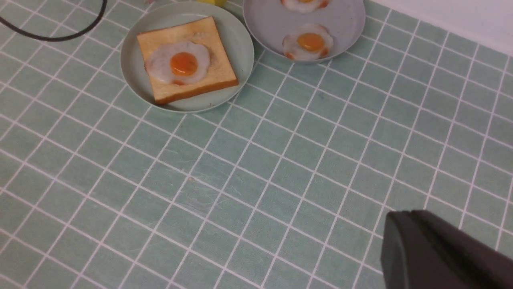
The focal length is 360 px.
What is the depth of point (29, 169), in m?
0.475
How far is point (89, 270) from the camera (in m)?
0.430
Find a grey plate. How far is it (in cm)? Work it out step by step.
Pixel: (173, 14)
Edge pixels: (120, 57), (253, 57)
Span in the image = 253 - 120 = 133 px
True span ≈ 19.1 cm
Depth = focal length * true span / span in the image = 360 * 19.1 / 133 = 51.7 cm
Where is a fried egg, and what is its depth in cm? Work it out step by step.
Pixel: (177, 64)
Edge pixels: (144, 63), (210, 63)
Span in the image = 210 - 144 = 66 px
True span ≈ 9.0 cm
Depth = focal length * true span / span in the image = 360 * 9.0 / 66 = 49.1 cm
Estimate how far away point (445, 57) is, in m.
0.564
